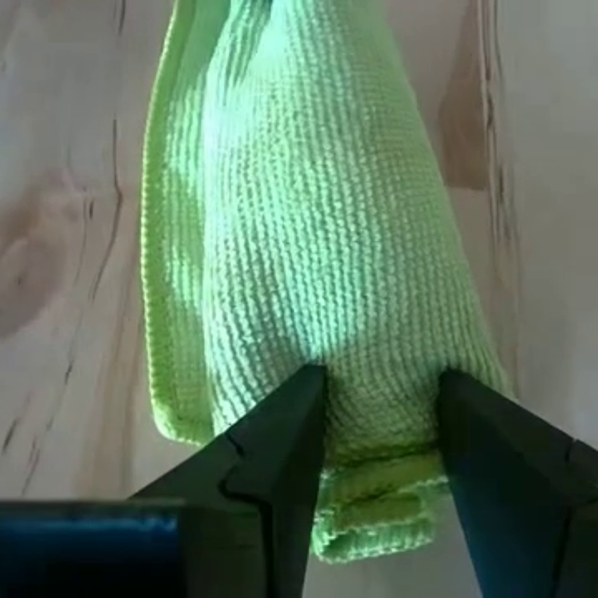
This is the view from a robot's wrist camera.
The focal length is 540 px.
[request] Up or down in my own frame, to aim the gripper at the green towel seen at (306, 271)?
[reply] up
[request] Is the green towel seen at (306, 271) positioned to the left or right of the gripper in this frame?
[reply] left
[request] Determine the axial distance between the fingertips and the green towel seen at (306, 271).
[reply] 6 mm
